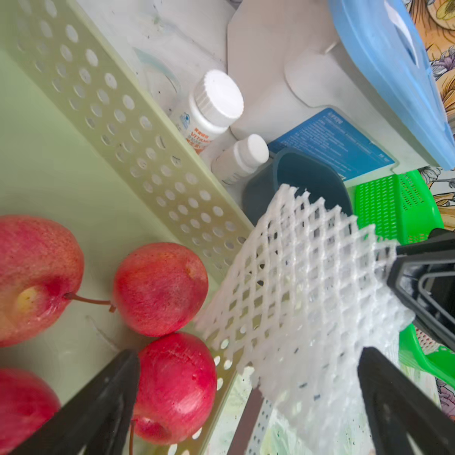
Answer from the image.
Is the red apple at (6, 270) outside the sphere of radius 50 millimetres centered on the gripper fingertips?
Answer: Yes
Which sideways move, left or right, gets the gripper away from the green basket at (395, 204)?
Answer: Left
Which way does the red apple need to move relative to the camera to reach the green basket at (395, 204), farther or closer?
Answer: Farther
